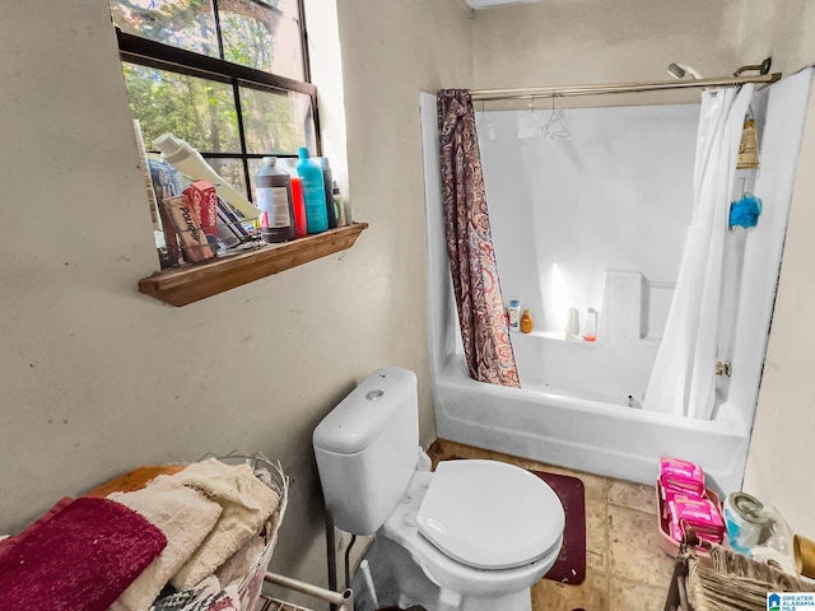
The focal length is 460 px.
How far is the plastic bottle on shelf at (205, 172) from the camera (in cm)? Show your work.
Opposite edges: (159, 136), (255, 218)
Actual size ≈ 27.2 cm
Size in the image = √((255 − 159)² + (218 − 136)²) = 126 px
Distance from the camera = focal length × actual size / size in the image = 460 × 27.2 / 126 = 99.3 cm
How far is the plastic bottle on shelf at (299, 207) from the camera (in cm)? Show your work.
Opposite edges: (295, 176), (302, 237)
Actual size ≈ 16.8 cm
Size in the image = √((302 − 295)² + (237 − 176)²) = 61 px
Distance from the camera = focal length × actual size / size in the image = 460 × 16.8 / 61 = 126.7 cm
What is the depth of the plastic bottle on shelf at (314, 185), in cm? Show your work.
Opposite edges: (305, 147), (320, 233)
Actual size ≈ 24.3 cm
Size in the image = √((320 − 305)² + (233 − 147)²) = 87 px
Distance from the camera = focal length × actual size / size in the image = 460 × 24.3 / 87 = 128.5 cm
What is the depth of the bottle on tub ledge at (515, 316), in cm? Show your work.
Opposite edges: (515, 299), (513, 330)
Actual size ≈ 19.6 cm
Size in the image = √((515 − 513)² + (330 − 299)²) = 31 px
Distance from the camera = focal length × actual size / size in the image = 460 × 19.6 / 31 = 290.8 cm
